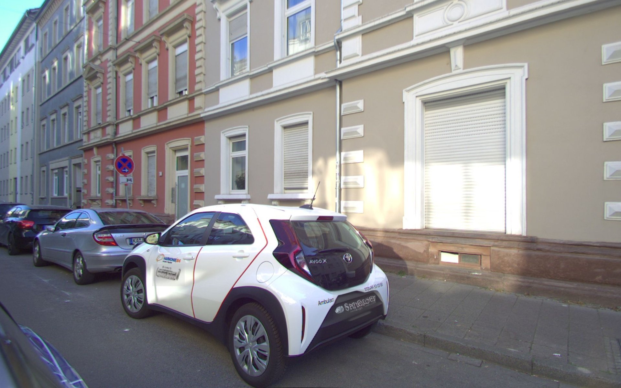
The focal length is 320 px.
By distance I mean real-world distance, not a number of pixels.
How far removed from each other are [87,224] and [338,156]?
5.27m

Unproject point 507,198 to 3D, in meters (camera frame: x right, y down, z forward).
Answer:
(3.42, 0.10, 5.47)

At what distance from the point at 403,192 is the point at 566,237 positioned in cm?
256

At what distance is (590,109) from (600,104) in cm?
12

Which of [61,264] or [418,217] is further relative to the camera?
[61,264]

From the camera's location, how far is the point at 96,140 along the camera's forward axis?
16.4 meters

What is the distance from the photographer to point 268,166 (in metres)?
8.92

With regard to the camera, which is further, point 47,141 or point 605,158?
point 47,141

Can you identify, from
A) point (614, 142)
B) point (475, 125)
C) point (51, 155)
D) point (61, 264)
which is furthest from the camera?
point (51, 155)

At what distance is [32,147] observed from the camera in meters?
25.1

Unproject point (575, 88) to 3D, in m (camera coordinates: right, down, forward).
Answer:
(3.93, -1.48, 4.70)

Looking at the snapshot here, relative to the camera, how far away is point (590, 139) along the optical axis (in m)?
4.59

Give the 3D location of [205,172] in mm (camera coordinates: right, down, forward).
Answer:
(-3340, -651, 10798)

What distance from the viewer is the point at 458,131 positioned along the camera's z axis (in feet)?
19.5

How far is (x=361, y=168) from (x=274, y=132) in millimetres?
3060

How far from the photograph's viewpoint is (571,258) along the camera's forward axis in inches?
180

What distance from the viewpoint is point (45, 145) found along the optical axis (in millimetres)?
24234

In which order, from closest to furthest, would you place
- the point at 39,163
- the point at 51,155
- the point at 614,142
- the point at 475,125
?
the point at 614,142
the point at 475,125
the point at 51,155
the point at 39,163

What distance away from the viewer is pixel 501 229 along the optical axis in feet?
18.0

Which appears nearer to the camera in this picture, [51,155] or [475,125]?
[475,125]

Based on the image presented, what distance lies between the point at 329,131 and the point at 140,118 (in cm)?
986

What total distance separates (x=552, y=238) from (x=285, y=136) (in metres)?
6.21

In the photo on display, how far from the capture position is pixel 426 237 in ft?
19.4
